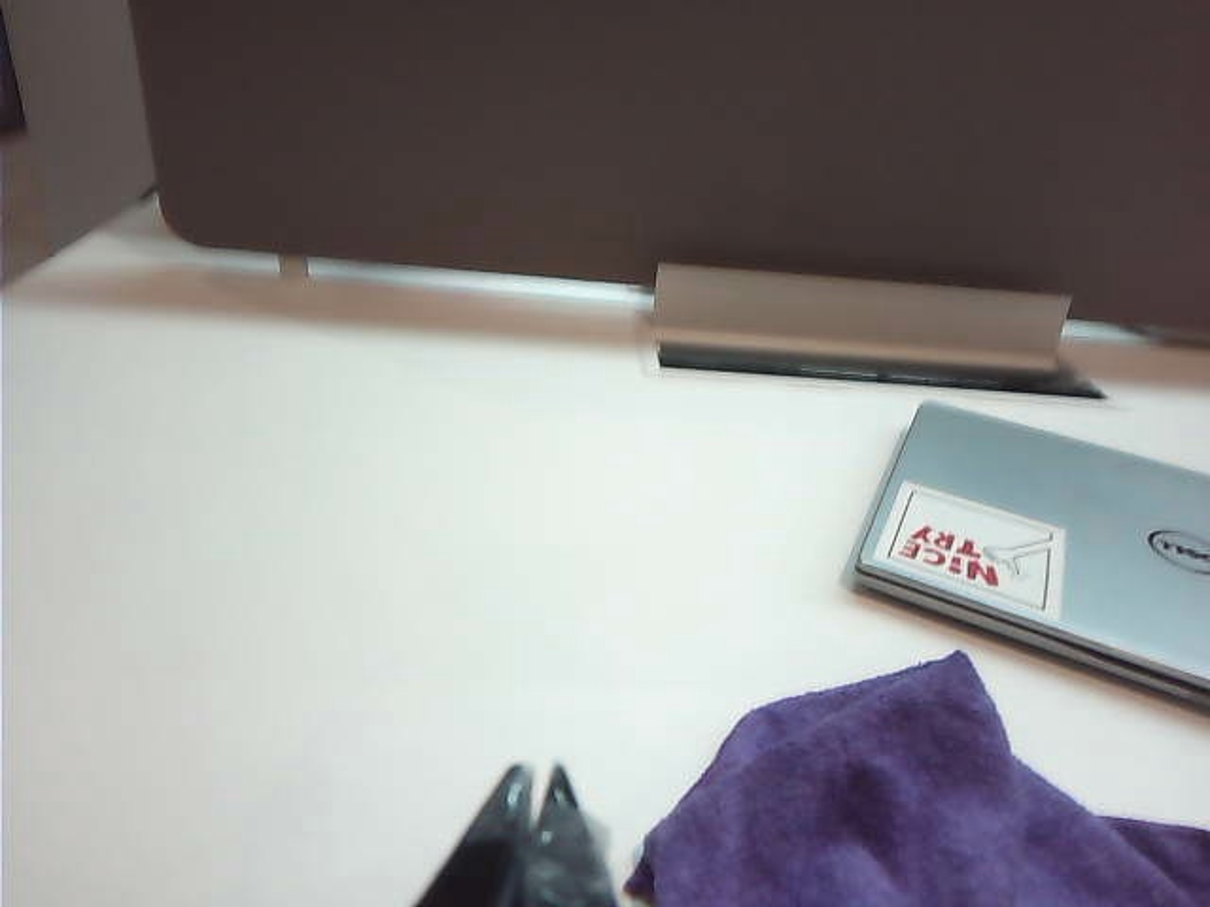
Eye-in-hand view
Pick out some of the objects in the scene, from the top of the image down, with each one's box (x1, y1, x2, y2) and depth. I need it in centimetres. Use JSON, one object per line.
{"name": "dark desk divider panel", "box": [130, 0, 1210, 331], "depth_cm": 71.0}
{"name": "silver Dell laptop", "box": [855, 402, 1210, 709], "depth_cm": 46.7}
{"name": "purple cloth", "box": [626, 652, 1210, 907], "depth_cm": 30.4}

